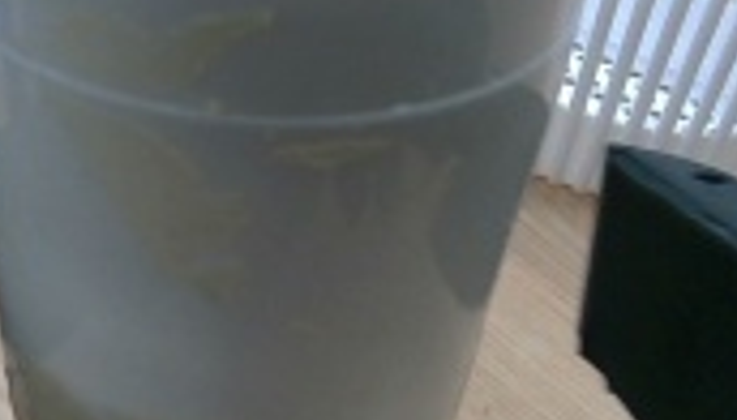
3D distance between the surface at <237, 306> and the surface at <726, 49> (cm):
22.5
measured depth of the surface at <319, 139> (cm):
5.4
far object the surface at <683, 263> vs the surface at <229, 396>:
surface at <683, 263>
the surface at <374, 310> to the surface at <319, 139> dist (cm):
1.6
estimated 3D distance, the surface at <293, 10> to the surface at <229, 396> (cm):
3.1
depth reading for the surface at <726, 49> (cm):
25.8
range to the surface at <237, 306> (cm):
6.2
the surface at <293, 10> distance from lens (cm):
4.9
